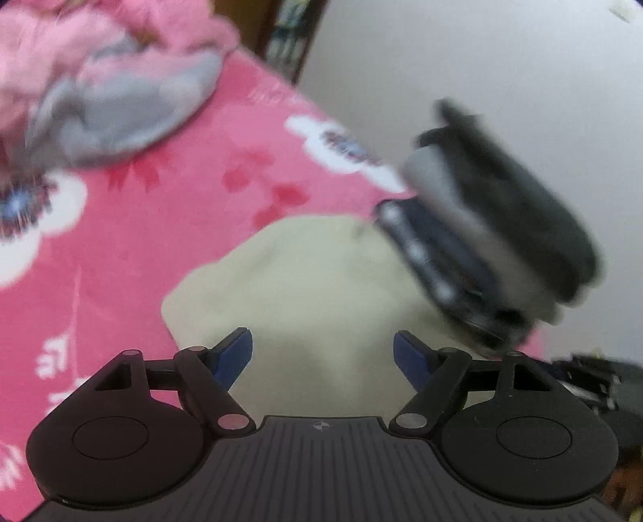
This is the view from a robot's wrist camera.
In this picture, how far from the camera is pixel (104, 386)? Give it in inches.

2.6 in

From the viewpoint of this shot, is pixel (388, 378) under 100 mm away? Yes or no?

No

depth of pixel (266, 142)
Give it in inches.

19.3 in

